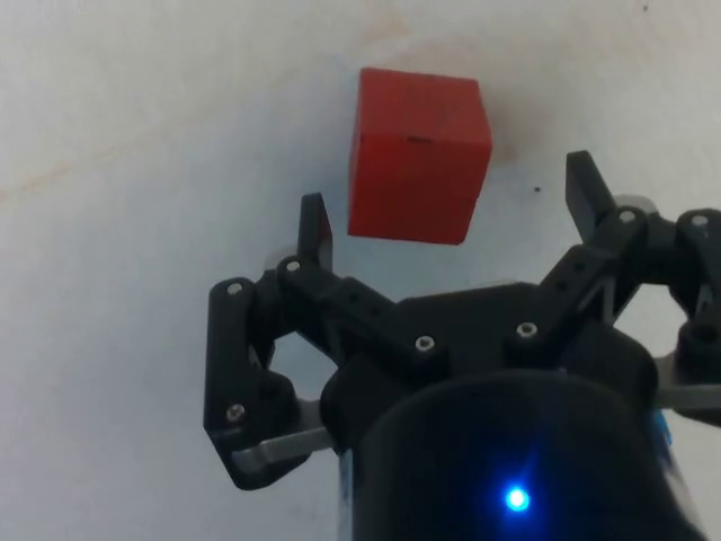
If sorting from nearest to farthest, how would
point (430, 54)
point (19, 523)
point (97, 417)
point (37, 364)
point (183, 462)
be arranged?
point (430, 54), point (37, 364), point (97, 417), point (183, 462), point (19, 523)

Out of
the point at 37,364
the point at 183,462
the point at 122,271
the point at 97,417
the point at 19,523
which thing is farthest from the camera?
the point at 19,523

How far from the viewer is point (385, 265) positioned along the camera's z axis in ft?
1.153

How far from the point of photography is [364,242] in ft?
1.118

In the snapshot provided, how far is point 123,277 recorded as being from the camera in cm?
35.7

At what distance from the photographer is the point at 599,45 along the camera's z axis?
0.897 feet

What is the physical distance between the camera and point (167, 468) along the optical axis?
47.9cm

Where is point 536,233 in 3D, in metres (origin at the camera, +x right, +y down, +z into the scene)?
(0.086, -0.024, 0.338)

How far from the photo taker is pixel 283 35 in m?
0.269

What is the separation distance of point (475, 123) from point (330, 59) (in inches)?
2.61

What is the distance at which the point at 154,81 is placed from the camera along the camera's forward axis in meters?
0.282

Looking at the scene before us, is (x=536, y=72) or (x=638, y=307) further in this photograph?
(x=638, y=307)

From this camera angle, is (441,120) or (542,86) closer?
(441,120)

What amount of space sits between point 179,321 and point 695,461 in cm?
36.2

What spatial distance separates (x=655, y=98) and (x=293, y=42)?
5.97 inches

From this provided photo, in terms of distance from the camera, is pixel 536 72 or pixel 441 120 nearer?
pixel 441 120

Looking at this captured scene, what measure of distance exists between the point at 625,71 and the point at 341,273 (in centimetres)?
16.1

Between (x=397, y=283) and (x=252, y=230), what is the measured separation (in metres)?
0.080

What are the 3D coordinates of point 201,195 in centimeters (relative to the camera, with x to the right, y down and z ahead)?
(-7.6, -4.1, 32.1)

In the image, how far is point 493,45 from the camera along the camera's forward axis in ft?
0.896

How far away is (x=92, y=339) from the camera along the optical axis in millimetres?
389

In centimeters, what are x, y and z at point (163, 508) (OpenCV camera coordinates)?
(-14.9, 17.0, 51.8)

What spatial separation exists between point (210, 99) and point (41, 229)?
0.115 m
